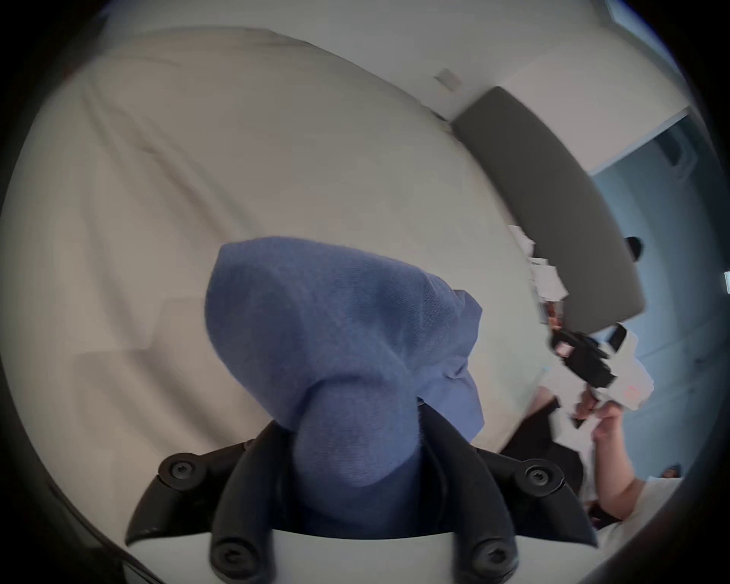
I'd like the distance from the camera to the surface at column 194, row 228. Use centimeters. Looks like 13.9cm.
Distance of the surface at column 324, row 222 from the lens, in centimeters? Depth: 20.8cm.
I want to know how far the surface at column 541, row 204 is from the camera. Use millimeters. Approximately 806mm.
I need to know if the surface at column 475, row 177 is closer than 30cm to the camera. Nope
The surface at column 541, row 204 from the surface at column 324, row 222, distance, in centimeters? My estimate is 117.9cm.
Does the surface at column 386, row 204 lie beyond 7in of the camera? Yep
